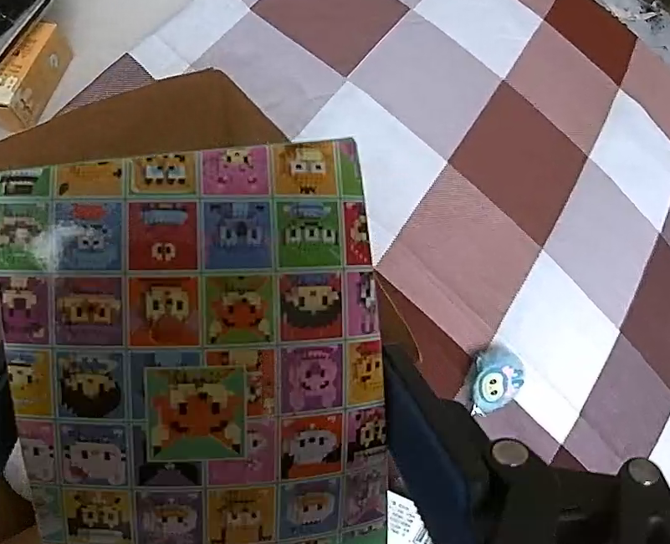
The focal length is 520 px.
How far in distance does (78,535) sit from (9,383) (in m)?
0.036

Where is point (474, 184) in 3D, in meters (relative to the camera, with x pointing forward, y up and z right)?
(0.385, 0.063, 0.110)

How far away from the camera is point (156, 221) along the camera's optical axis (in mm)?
94

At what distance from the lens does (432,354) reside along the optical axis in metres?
0.350

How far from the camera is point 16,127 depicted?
326 millimetres

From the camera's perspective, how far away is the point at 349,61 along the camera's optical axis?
1.283ft

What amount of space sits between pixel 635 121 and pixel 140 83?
0.455m

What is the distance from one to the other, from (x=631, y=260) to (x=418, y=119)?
22.1 cm

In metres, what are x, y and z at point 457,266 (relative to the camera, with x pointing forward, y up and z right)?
(0.367, 0.002, 0.089)

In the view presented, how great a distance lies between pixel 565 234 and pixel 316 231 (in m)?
0.345

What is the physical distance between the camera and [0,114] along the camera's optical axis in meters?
0.309

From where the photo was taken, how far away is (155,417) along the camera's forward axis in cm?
9.3

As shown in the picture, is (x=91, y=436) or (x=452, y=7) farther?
(x=452, y=7)

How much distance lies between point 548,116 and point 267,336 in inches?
15.71

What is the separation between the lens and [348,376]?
10.6cm

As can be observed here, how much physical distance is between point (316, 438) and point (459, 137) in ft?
1.100

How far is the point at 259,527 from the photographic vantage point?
100 mm

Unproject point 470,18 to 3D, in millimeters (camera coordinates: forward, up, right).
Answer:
(425, 222, 137)

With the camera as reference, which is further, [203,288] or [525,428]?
[525,428]

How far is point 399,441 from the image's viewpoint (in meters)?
0.105
